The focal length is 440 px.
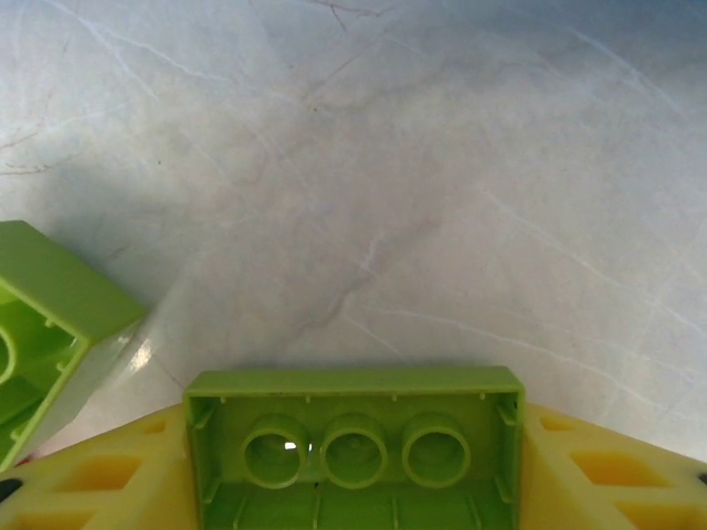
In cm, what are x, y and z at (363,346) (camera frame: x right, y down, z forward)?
(0.3, 1.7, 9.4)

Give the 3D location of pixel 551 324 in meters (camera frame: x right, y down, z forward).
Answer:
(0.043, 0.012, 0.091)

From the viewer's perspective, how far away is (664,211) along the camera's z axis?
8.6cm

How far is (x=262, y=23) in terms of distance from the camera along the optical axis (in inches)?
3.28

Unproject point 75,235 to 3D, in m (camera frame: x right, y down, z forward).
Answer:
(-0.058, -0.007, 0.092)

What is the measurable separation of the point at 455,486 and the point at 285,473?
3.5 centimetres

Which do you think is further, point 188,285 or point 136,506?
point 188,285

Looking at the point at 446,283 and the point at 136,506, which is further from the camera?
the point at 446,283

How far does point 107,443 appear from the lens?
74 mm

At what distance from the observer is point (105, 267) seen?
3.67 inches

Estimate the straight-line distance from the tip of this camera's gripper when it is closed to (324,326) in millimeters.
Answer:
23

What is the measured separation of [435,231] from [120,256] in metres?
0.07

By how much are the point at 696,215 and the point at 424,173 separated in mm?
55

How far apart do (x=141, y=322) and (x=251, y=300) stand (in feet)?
0.08

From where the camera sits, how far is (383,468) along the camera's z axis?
8.5cm

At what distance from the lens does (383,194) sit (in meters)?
0.09

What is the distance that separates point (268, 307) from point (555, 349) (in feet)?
0.20

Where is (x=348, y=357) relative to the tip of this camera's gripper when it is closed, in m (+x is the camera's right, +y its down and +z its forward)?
(-0.001, -0.015, 0.001)

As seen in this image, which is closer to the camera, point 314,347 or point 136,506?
point 136,506

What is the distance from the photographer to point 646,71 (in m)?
0.08

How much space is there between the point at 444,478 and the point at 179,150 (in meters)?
0.09

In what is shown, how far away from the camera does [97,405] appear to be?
9.9 cm

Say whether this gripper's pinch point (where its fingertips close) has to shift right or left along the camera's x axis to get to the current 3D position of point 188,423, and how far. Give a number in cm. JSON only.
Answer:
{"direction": "left", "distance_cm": 3.2}

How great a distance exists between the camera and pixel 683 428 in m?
0.09
